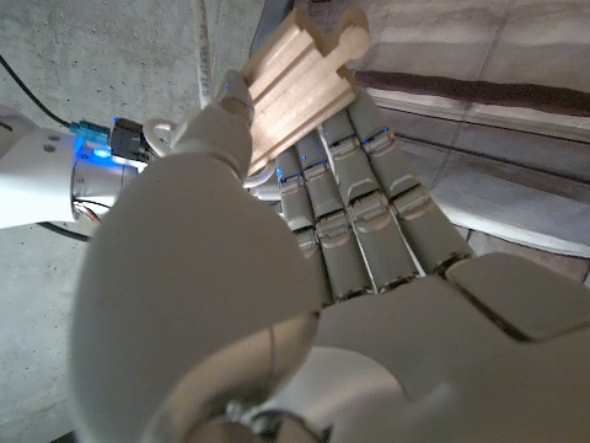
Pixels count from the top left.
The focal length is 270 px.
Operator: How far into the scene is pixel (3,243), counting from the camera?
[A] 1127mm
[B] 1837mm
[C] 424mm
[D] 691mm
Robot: [D]
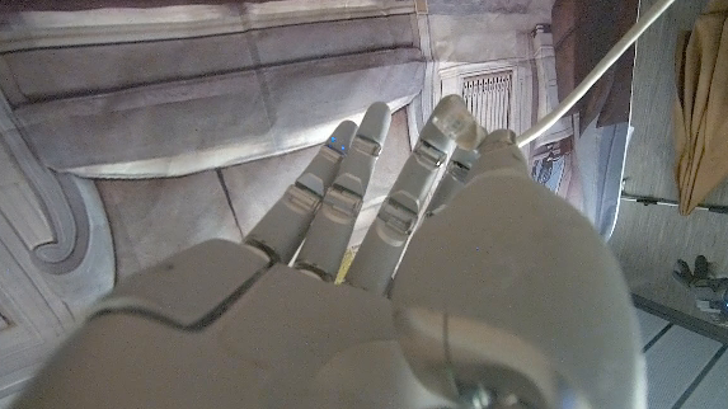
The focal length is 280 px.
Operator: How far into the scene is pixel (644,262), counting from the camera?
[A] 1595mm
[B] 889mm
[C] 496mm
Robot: [A]
